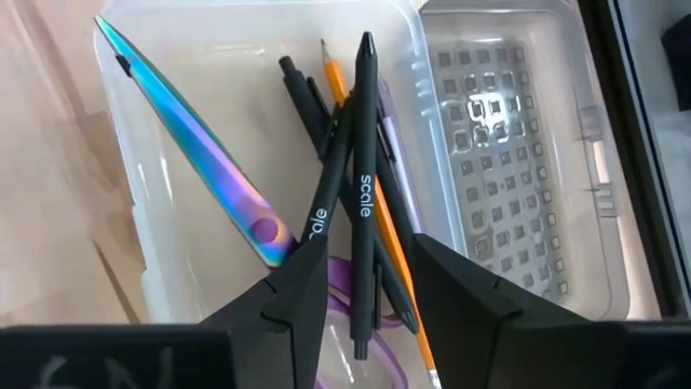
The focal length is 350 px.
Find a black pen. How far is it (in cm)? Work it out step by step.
Pixel: (365, 63)
Opposite edges: (361, 359), (367, 33)
Span in pixels = √((367 - 361)² + (359 - 33)²) = 326 px
Actual span ≈ 14.4 cm
Depth = focal length · actual span / span in pixels = 350 · 14.4 / 326 = 15.5 cm
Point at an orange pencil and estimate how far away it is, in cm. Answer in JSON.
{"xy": [332, 68], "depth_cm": 17.6}
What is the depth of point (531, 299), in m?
0.066
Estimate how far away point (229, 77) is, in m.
0.165
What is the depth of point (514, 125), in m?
0.236
